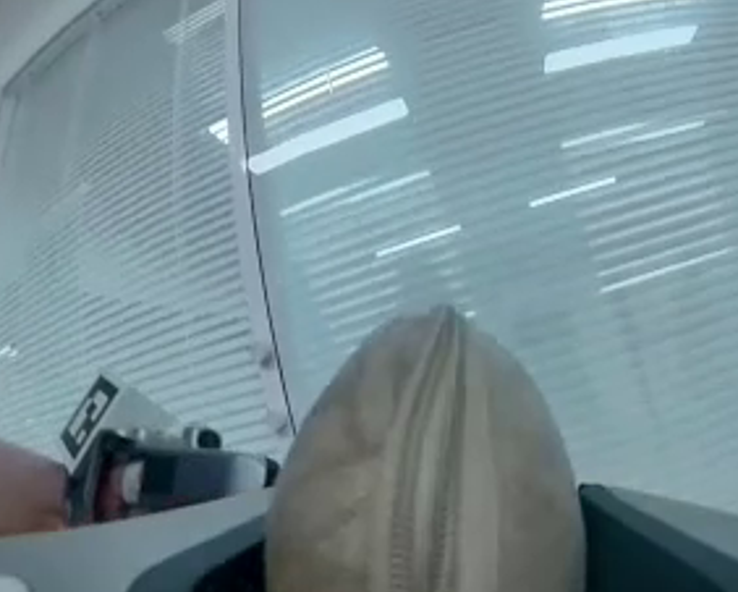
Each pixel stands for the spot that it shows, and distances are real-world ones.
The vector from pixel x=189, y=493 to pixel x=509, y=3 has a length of 0.82 m.
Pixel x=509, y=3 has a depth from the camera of 0.59 m.
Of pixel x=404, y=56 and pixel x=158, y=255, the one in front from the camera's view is pixel x=404, y=56.
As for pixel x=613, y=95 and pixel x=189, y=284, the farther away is pixel x=189, y=284.
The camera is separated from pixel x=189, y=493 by 0.18 m.
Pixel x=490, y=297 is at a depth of 0.53 m.
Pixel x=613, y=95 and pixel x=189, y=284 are 0.79 m apart.
